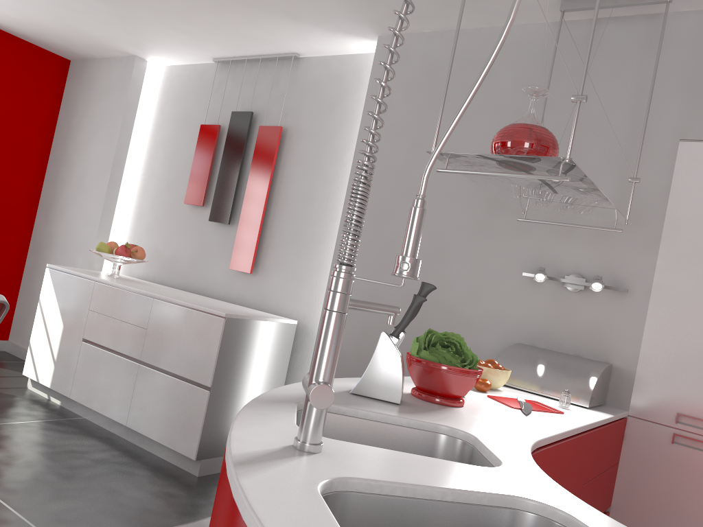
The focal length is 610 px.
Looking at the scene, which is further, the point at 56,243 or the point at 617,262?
the point at 56,243

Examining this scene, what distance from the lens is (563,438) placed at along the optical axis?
1.76m

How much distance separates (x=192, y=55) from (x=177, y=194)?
104cm

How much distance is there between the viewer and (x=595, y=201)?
2.15 meters

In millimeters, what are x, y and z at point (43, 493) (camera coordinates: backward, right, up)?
(-2661, -1346, -1004)

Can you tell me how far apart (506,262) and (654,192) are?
698 millimetres

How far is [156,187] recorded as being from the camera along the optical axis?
188 inches

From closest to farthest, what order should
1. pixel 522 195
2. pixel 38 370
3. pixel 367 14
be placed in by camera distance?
pixel 522 195 → pixel 367 14 → pixel 38 370

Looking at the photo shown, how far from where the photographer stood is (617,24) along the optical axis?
9.07ft

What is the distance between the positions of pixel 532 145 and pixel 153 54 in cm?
376

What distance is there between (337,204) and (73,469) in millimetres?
2036

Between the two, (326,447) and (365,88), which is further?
(365,88)

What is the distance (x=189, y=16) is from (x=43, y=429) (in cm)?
262

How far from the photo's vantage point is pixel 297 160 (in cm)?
400

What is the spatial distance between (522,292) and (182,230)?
8.85ft

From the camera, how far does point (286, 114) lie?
13.5 ft

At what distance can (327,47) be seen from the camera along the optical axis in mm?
3839

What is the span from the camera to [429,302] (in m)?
3.09

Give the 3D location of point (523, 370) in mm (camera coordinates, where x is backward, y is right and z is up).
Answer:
(-2489, 703, -439)

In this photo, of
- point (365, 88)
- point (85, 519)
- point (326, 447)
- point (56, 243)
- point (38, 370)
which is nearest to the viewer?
point (326, 447)

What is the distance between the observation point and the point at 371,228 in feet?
11.0

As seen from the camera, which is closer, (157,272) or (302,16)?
(302,16)

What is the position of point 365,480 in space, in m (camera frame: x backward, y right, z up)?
(-0.92, 0.02, -0.33)
